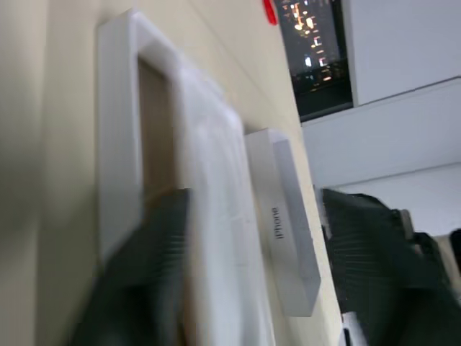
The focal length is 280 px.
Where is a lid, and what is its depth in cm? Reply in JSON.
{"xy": [286, 234], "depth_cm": 28.9}
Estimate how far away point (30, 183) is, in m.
0.086
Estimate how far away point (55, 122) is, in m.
0.099
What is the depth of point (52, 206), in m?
0.091
